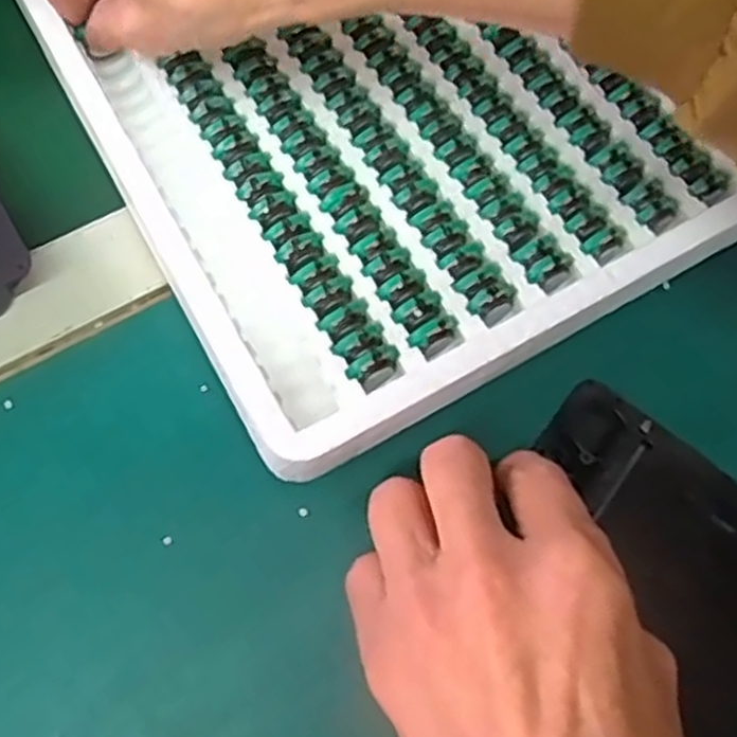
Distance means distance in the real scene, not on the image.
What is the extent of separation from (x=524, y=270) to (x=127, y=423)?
0.155 meters

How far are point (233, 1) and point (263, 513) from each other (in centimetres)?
17.2

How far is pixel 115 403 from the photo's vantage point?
0.302 metres

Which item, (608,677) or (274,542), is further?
(274,542)

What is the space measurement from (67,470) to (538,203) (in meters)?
0.199

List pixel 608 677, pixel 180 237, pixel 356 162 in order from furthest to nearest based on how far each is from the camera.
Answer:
pixel 356 162 > pixel 180 237 > pixel 608 677

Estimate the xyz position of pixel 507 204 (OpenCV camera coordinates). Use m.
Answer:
(0.051, -0.062, 0.307)

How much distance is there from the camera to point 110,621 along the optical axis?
0.279 metres

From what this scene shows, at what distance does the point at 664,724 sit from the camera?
0.222m

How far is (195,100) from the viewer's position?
312 mm

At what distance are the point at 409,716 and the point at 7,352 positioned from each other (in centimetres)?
18.9

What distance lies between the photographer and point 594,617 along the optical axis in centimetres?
21.6

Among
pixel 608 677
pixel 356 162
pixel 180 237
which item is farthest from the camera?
pixel 356 162

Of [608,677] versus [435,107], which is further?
[435,107]

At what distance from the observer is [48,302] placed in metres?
0.309

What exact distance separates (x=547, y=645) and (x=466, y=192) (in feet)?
0.537

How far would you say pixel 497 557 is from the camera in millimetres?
225

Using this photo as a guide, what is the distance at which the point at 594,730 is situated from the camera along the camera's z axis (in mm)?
211

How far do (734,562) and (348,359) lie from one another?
0.154 metres

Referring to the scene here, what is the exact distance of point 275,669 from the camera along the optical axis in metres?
0.283

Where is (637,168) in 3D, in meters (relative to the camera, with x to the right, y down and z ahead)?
(0.103, -0.079, 0.321)

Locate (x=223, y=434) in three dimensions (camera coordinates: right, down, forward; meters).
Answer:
(-0.054, 0.023, 0.302)

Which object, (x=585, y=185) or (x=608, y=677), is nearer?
(x=608, y=677)
